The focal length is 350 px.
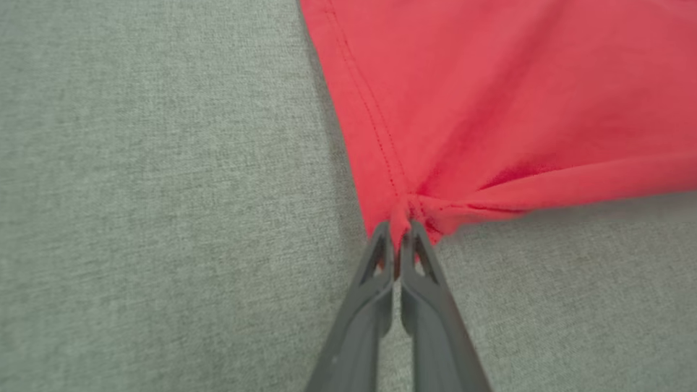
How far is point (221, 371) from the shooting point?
105 millimetres

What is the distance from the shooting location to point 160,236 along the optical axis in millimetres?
122

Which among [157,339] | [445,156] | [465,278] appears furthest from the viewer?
[445,156]

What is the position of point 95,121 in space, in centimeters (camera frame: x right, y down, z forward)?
(-9.3, -2.7, 14.1)

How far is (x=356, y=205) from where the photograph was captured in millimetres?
137

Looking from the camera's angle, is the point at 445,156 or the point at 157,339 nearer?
the point at 157,339

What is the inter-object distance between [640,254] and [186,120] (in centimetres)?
21.1

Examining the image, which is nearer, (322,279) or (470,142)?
(322,279)

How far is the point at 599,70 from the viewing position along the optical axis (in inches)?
8.19

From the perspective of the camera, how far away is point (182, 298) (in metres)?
0.113

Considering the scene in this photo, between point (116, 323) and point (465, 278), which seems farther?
point (465, 278)

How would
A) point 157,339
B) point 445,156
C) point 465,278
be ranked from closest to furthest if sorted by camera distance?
point 157,339 < point 465,278 < point 445,156

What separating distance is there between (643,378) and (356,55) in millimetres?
197

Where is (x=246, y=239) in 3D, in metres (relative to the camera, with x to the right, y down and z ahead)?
(-0.035, 0.015, 0.125)

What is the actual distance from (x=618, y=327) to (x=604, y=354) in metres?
0.016

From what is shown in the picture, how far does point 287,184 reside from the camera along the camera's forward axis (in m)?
0.138

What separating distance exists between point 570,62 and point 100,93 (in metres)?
0.250

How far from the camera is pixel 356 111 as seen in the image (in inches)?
6.30

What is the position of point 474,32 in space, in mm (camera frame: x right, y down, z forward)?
(77, -100, 208)

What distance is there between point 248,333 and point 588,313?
13.2 cm

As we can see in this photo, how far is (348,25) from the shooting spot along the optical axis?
19.5 centimetres

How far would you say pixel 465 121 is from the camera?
16.4 centimetres

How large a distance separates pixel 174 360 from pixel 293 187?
6.8 centimetres
